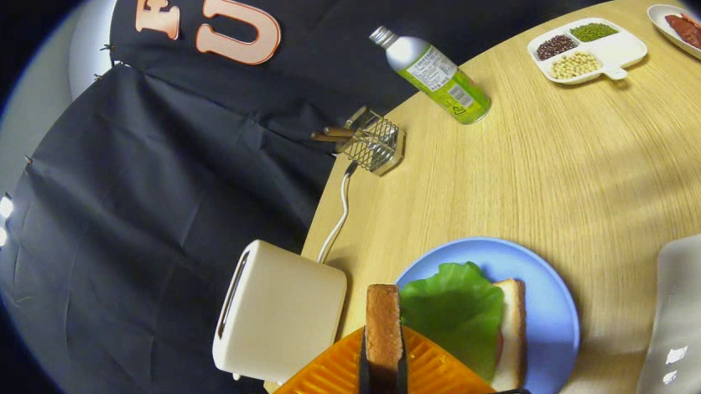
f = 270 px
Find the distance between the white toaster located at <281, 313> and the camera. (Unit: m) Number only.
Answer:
0.318
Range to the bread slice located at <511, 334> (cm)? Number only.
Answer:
14.2
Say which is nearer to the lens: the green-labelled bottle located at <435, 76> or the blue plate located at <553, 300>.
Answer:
blue plate
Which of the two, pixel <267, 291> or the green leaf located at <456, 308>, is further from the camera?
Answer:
pixel <267, 291>
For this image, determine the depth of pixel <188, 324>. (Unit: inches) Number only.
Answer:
28.5
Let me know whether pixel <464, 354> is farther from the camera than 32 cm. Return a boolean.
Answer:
False
